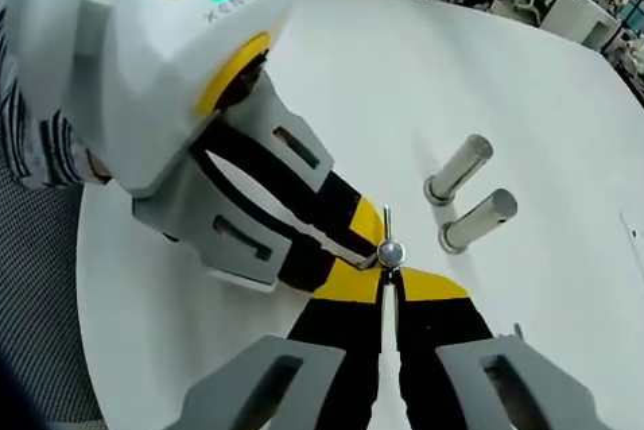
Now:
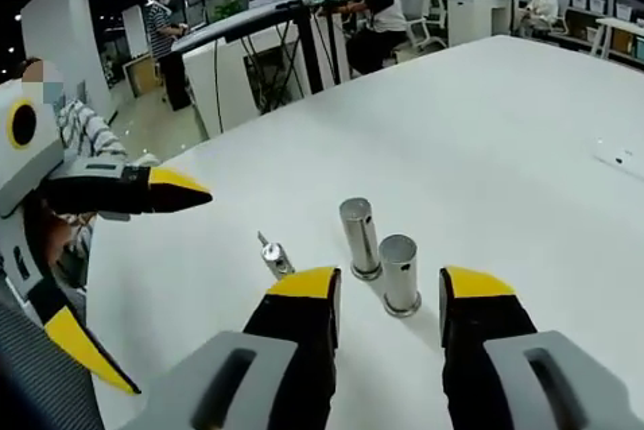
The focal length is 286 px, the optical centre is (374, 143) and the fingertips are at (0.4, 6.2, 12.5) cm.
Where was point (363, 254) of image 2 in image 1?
[450, 182]
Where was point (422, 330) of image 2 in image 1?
[456, 271]
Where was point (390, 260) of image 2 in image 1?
[493, 209]
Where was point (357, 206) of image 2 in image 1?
[482, 146]
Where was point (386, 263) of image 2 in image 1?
[485, 208]
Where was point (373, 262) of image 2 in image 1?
[450, 192]
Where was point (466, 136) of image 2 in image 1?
[548, 129]
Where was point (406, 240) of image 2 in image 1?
[512, 200]
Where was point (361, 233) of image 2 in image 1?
[468, 168]
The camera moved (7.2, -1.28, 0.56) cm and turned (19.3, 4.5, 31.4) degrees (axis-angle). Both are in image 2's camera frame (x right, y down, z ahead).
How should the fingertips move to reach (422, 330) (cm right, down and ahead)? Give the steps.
Same point in image 1: (456, 271)
Lens distortion: too large to triangulate
Depth ≈ 15.2 cm
Right of the camera ≈ 3.1 cm
Down from the camera ≈ 11.9 cm
Offset = (right, down, depth) - fingertips = (3.1, 11.9, 15.2) - (0.4, 6.2, 12.5) = (2.7, 5.7, 2.7) cm
Between the fingers? no
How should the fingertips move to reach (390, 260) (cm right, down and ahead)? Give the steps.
Same point in image 1: (493, 209)
Lens distortion: too large to triangulate
Depth ≈ 13.3 cm
Right of the camera ≈ 0.8 cm
Down from the camera ≈ 5.8 cm
Offset = (right, down, depth) - fingertips = (0.8, 5.8, 13.3) - (0.4, 6.2, 12.5) = (0.4, -0.4, 0.8) cm
Between the fingers? maybe
